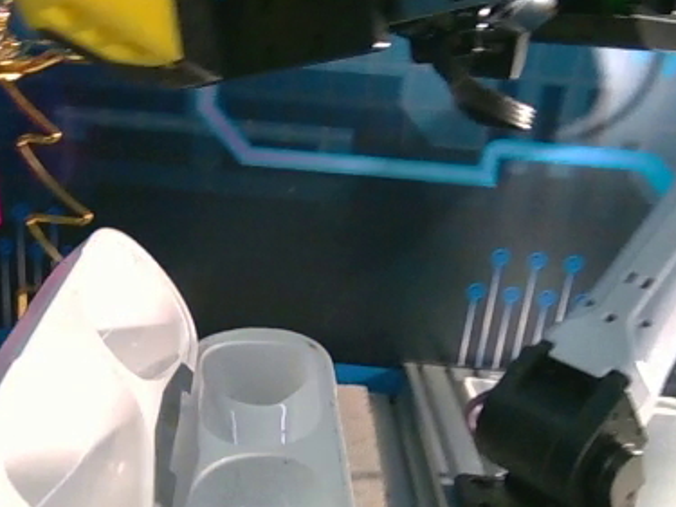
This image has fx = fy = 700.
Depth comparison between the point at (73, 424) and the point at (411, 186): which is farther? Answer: the point at (411, 186)
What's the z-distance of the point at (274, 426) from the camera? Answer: 79 millimeters
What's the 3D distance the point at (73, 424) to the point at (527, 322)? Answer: 729 millimeters
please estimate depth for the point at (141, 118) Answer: 683 millimeters
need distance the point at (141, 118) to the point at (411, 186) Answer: 275 millimeters
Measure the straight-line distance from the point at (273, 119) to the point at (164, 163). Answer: 116 millimeters
